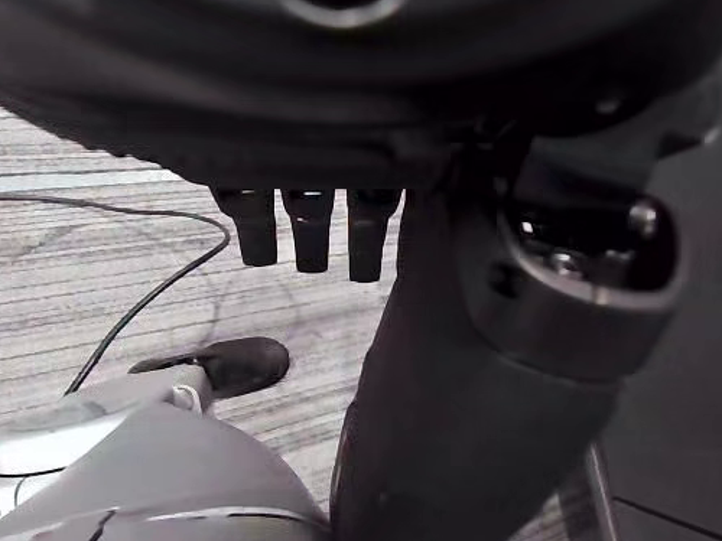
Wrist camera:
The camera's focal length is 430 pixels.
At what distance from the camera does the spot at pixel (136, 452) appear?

Somewhere near 14.6 cm.

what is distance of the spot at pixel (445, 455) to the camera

I'd estimate 7.0 cm.

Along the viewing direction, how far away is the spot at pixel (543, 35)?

Maybe 3.9 cm.

